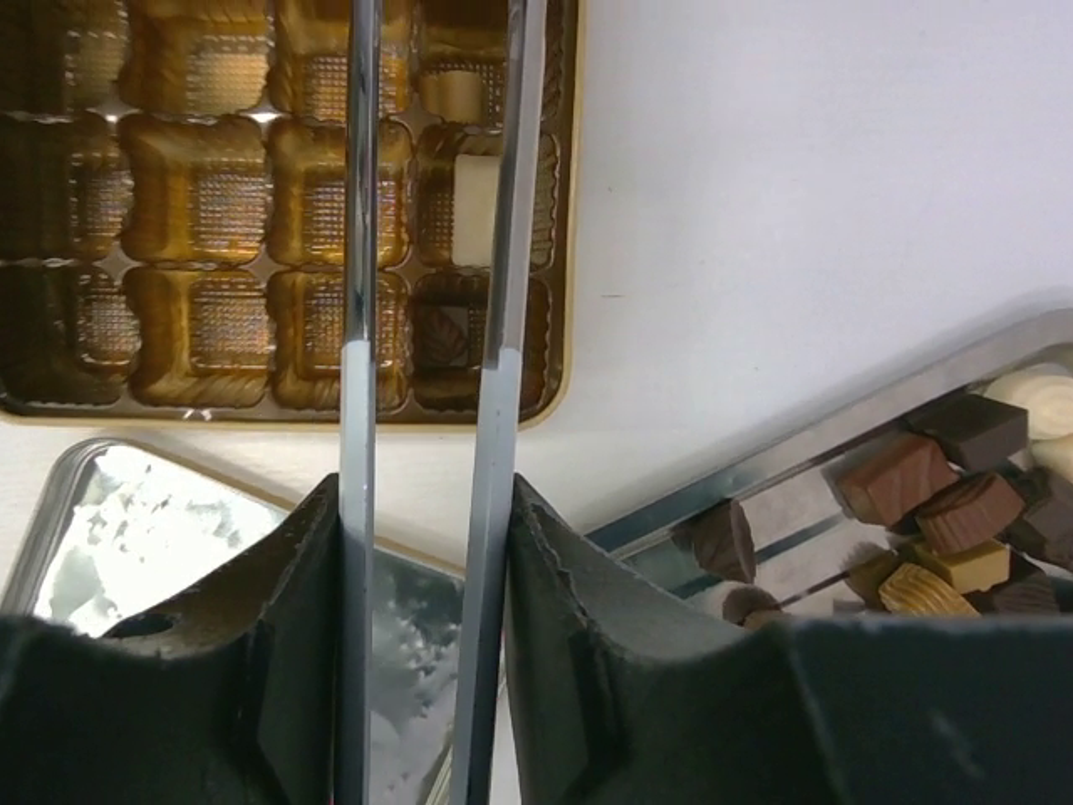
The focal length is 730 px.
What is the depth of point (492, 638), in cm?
11.4
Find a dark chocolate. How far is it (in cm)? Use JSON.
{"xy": [976, 507], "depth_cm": 26.0}
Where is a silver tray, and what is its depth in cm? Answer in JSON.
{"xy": [808, 537], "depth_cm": 28.3}
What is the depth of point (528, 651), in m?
0.097
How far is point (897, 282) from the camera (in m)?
0.272
